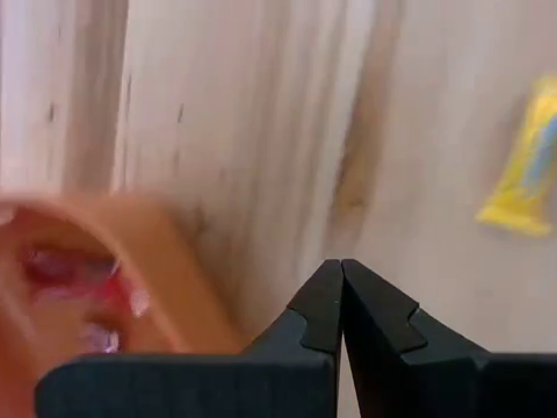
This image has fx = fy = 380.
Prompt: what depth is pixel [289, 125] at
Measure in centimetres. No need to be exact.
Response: 15 cm

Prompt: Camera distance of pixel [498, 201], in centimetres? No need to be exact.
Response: 15 cm

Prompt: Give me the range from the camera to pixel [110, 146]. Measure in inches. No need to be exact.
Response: 6 in

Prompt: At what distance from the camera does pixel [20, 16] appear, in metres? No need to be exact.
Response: 0.15 m

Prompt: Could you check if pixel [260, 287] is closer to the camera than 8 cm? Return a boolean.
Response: false

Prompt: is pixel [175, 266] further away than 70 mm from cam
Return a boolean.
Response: true

